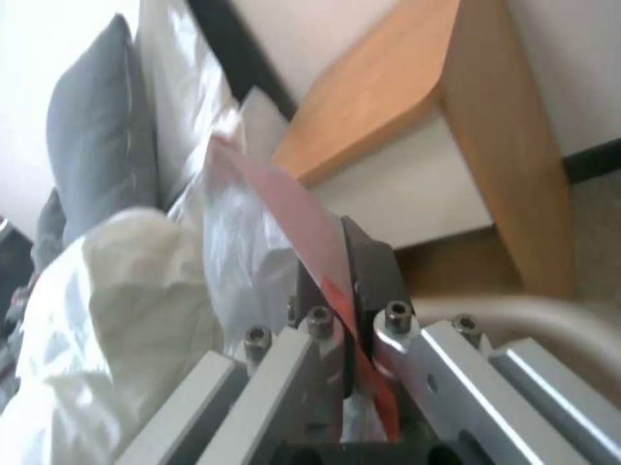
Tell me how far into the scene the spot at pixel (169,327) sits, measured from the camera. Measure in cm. around 49.7 cm
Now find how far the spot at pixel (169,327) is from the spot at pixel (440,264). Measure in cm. around 56.6 cm
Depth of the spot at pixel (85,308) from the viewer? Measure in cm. around 39.0 cm
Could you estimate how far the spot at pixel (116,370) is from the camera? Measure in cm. around 44.2 cm
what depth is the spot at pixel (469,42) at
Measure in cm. around 38.4 cm
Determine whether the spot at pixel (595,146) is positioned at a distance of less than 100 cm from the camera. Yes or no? yes
